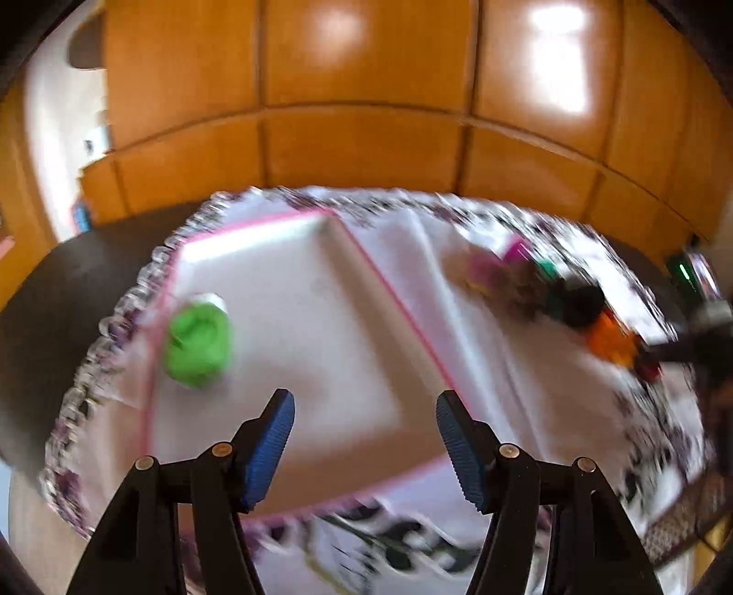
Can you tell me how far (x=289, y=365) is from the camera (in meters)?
0.195

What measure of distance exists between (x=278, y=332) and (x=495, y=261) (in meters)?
0.233

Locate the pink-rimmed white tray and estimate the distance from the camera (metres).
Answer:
[390, 302], 0.216 metres

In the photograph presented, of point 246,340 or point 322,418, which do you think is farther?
point 246,340

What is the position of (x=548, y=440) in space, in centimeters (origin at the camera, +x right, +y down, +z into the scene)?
(13.3, 8.6, 15.8)

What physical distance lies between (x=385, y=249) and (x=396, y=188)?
0.882 ft

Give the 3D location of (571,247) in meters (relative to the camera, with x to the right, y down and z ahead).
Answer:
(0.366, -0.129, 0.387)

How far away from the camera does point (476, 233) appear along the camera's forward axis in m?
0.369

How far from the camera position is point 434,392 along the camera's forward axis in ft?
0.586

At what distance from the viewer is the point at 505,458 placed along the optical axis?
6.9cm

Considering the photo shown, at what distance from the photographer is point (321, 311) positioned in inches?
9.19

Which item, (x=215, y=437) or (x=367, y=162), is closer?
(x=215, y=437)

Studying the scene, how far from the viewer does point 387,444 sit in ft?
0.520

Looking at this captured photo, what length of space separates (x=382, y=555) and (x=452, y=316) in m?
0.196

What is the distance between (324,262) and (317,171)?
0.982ft

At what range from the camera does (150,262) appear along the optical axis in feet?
0.973

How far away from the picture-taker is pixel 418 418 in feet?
0.560
